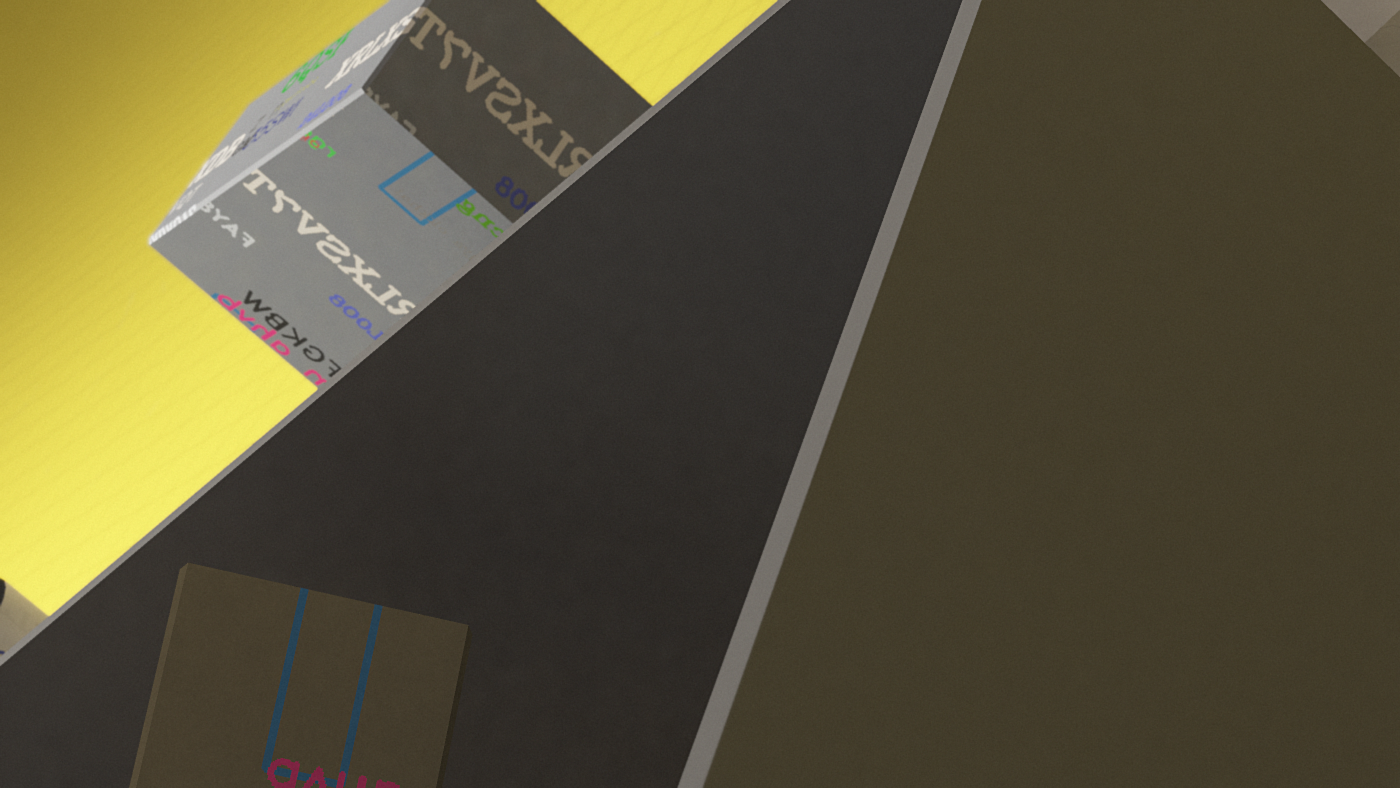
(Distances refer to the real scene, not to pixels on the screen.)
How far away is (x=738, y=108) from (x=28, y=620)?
287 mm

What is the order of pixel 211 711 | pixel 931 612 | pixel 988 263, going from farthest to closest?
pixel 211 711, pixel 988 263, pixel 931 612

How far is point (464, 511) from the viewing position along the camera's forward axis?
532 millimetres

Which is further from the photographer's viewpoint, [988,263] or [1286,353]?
[1286,353]

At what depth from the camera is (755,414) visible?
510 millimetres

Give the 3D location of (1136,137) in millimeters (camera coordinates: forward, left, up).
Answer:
(412, -46, 27)

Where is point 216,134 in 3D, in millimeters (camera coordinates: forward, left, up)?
(2077, 255, 137)

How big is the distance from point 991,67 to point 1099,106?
0.054 feet

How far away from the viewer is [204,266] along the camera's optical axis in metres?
0.733

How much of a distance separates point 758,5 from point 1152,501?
929 mm

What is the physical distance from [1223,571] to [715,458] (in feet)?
0.478

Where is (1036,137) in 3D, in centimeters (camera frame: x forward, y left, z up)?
(39.8, -3.4, 2.6)

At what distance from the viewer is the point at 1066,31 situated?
413 millimetres

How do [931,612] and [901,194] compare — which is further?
[901,194]

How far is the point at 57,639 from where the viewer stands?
1.852ft

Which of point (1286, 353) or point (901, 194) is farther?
point (1286, 353)

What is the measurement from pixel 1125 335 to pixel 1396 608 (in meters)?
0.040

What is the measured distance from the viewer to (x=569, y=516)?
1.731 ft

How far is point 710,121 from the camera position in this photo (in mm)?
484

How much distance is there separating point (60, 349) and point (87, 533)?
41.8 centimetres

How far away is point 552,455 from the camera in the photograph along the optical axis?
522 millimetres

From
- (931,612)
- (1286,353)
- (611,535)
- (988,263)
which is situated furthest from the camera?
(611,535)

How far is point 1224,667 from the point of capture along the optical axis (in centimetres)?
37.0
